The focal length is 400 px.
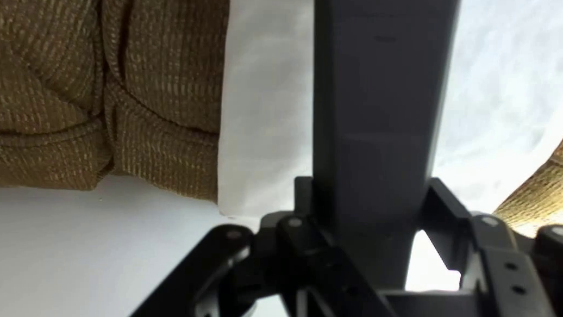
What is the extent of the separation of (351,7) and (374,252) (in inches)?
3.62

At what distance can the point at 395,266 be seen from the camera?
0.16 meters

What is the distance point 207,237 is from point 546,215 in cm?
25.2

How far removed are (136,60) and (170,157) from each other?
60mm

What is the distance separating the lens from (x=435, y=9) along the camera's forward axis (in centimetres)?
10.9

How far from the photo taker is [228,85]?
0.20 metres

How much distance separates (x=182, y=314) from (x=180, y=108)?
14.2 centimetres

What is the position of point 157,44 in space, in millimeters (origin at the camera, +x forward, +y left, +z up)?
(192, 59, 55)

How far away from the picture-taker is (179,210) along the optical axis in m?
0.34

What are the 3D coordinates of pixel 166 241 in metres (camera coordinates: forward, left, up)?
(0.332, 0.095, -0.068)

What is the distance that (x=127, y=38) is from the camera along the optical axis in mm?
204

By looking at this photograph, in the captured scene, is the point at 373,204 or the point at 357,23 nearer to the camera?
the point at 357,23

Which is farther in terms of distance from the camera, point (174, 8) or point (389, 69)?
point (174, 8)

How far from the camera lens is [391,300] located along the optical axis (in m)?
0.09

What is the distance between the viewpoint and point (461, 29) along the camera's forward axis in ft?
0.61

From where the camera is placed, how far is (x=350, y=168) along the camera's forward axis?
0.13 metres

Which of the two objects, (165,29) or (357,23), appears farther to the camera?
(165,29)
